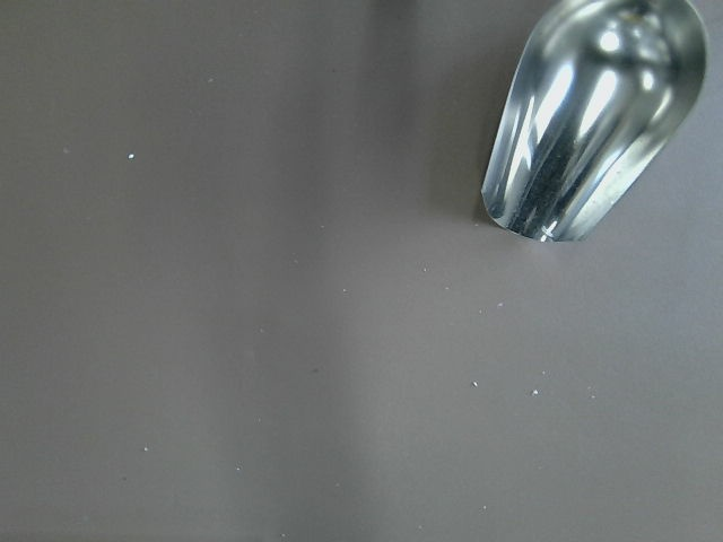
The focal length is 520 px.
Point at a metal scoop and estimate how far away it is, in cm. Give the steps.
Position in the image: (608, 78)
Edges: (512, 87), (667, 138)
Size in pixels = √((667 - 512)² + (138 - 87)²) = 163 px
True size ≈ 9.2 cm
Distance from the camera = focal length · true size / size in pixels = 520 · 9.2 / 163 = 29.3 cm
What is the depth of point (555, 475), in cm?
35.0
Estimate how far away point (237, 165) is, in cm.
33.5
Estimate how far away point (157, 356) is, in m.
0.353
